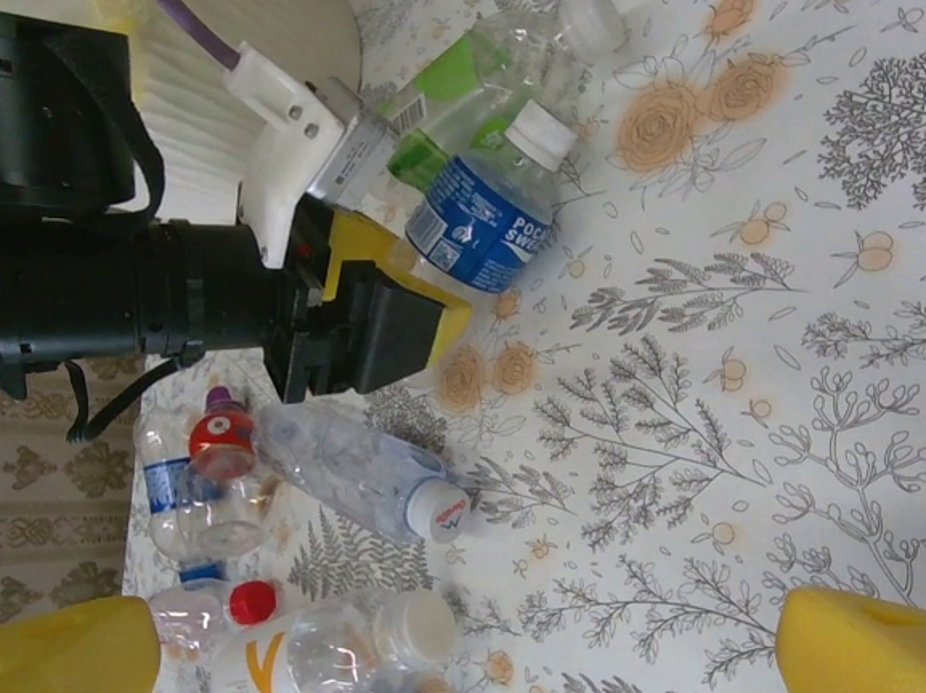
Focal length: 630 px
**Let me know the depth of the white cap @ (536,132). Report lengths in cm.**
The white cap @ (536,132) sits about 31.3 centimeters away.

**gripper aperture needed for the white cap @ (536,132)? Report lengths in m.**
Looks like 0.021 meters.

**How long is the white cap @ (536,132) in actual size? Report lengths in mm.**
I'd put the white cap @ (536,132) at 30 millimeters.

